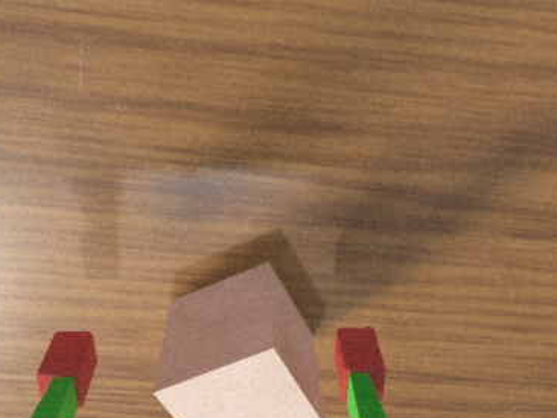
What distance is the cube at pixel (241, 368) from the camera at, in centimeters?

That's 14.1 centimeters.

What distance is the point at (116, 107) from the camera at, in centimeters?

That's 13.7 centimeters.

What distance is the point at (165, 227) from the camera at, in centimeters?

That's 15.8 centimeters.

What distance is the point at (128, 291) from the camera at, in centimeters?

That's 16.9 centimeters.

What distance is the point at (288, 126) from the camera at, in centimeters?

That's 14.3 centimeters.

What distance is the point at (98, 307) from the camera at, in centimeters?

That's 17.2 centimeters.

